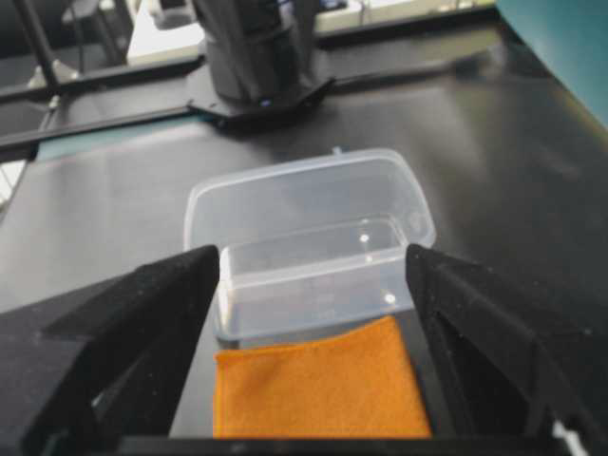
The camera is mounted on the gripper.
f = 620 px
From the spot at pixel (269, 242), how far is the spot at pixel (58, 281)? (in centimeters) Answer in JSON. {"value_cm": 20.6}
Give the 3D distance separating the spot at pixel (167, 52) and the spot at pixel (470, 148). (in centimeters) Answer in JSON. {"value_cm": 59.3}
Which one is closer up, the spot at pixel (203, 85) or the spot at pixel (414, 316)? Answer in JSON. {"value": "spot at pixel (414, 316)"}
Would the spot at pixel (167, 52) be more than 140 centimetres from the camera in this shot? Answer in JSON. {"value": false}
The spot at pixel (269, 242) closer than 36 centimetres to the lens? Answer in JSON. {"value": false}
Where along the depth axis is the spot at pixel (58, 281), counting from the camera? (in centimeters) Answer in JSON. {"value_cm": 59.2}
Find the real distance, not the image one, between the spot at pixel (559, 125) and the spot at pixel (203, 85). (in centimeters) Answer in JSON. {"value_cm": 43.1}
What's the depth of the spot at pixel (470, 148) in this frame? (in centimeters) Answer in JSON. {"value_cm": 66.6}
